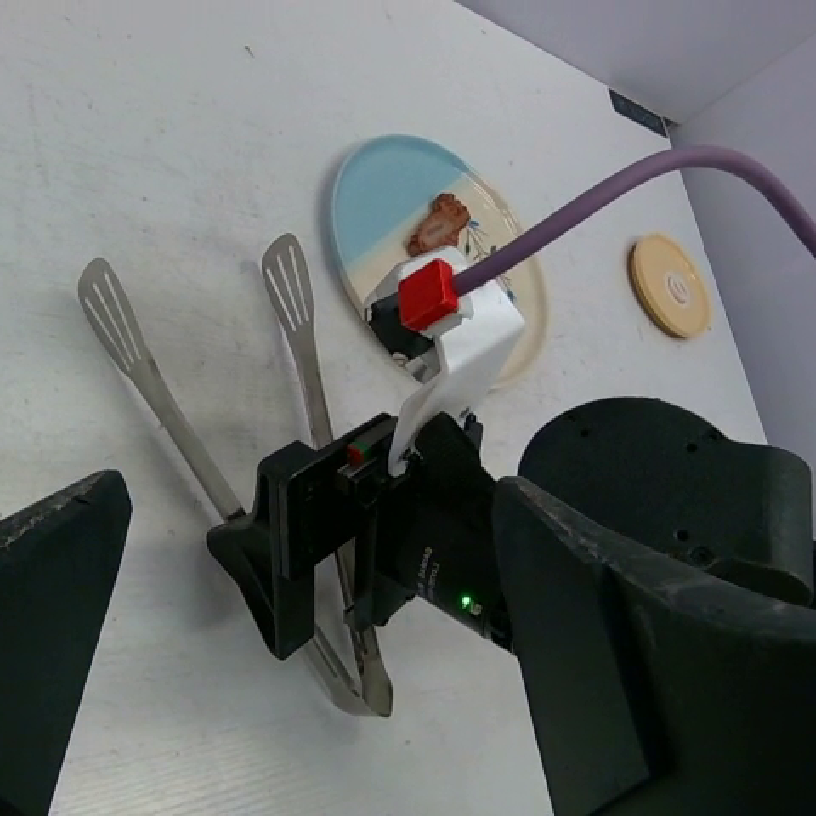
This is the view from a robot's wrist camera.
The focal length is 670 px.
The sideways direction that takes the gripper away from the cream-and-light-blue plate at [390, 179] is left.
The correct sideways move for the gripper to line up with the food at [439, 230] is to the right.
